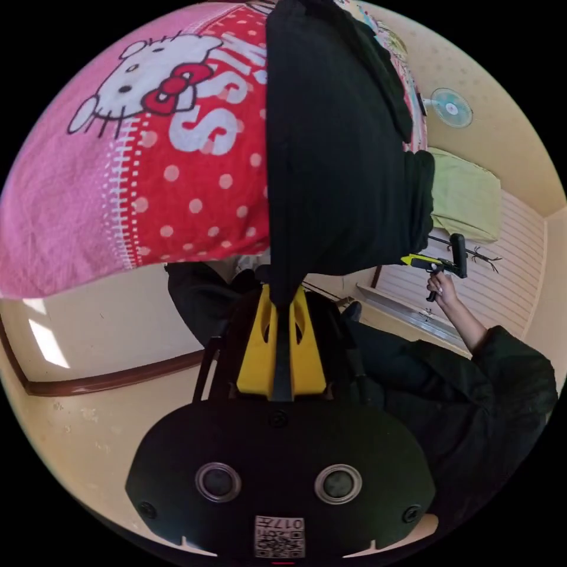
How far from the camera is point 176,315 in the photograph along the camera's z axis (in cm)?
66.2
